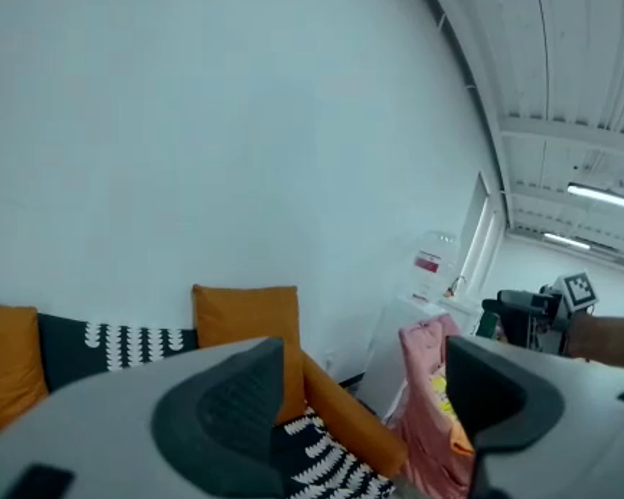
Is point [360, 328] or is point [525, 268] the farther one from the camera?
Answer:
Point [525, 268].
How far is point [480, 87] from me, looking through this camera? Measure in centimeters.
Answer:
119 cm.
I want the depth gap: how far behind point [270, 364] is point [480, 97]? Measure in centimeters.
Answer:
122 cm.
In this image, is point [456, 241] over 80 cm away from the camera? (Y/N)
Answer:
Y.
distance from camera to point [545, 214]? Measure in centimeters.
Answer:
313 cm.
